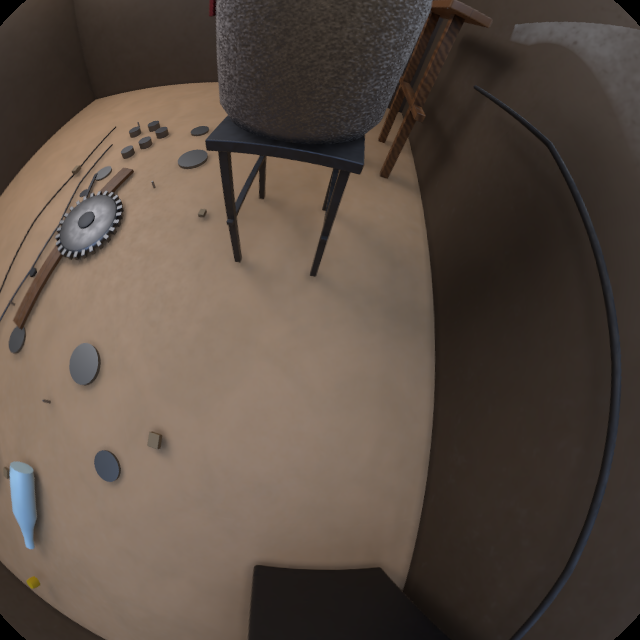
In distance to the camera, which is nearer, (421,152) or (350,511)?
(350,511)

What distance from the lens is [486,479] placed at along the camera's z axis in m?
0.63

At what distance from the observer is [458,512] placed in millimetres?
681

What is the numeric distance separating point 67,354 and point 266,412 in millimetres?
1038

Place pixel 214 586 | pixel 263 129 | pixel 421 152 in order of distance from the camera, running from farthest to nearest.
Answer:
pixel 421 152, pixel 214 586, pixel 263 129

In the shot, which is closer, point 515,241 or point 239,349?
point 515,241

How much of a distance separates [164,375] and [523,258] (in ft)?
4.63

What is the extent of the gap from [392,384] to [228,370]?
2.267 feet

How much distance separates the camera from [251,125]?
531mm

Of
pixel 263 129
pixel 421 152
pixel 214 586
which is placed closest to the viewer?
pixel 263 129

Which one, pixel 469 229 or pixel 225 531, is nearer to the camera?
pixel 225 531

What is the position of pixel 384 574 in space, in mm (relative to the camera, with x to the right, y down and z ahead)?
(264, 1043, 687)

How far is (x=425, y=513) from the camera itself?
859 mm

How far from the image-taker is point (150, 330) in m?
0.98

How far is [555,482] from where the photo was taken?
0.38m

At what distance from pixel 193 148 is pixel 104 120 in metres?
1.68

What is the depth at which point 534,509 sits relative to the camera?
0.40m

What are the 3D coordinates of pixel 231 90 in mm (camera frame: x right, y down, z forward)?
(-219, -568, 446)

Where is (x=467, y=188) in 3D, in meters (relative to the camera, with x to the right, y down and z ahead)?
(0.728, -0.649, 1.037)

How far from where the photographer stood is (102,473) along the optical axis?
0.69 metres

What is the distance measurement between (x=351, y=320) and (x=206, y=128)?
6.043ft

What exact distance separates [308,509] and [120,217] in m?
1.75

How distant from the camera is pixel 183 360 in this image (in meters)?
0.96
